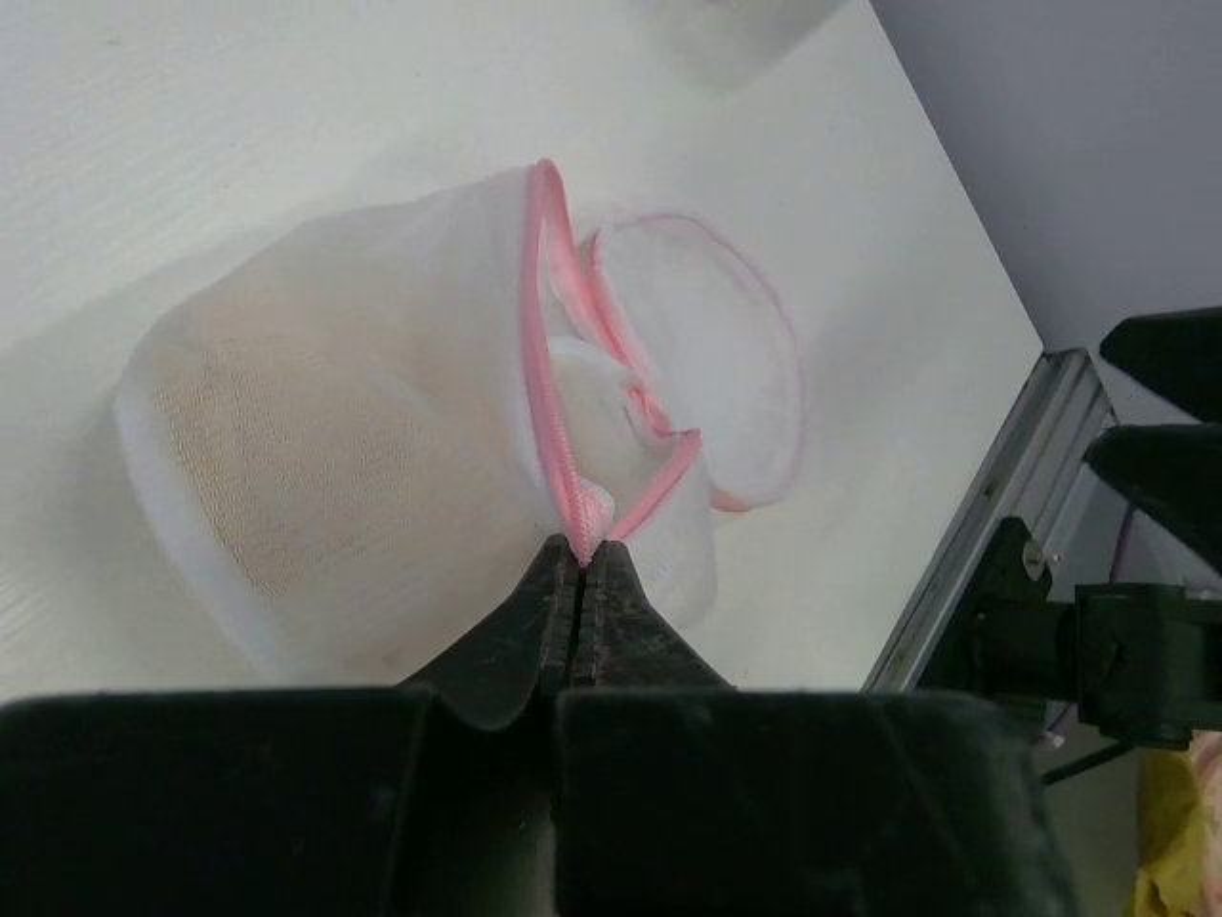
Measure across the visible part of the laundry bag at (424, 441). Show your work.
Physical size ≈ 24.7 cm
Opposite edges: (146, 512), (690, 374)
Size in pixels = √((690 − 146)² + (512 − 374)²) = 561 px
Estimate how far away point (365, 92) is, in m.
0.302
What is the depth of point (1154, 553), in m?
0.693
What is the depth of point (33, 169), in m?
0.236
